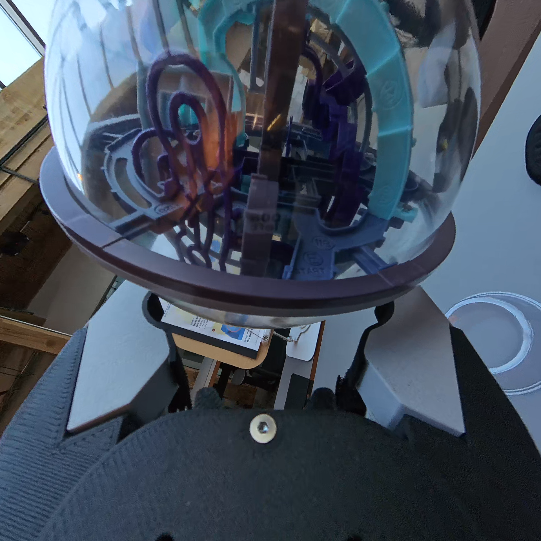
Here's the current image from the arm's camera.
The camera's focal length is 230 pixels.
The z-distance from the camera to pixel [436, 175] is 0.08 m.
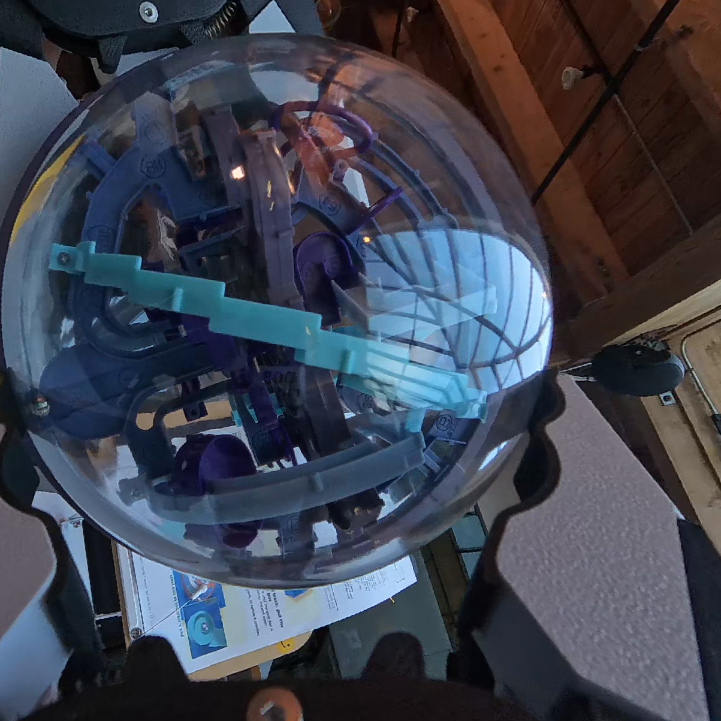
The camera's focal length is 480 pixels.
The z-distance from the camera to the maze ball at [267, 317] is 0.10 m.
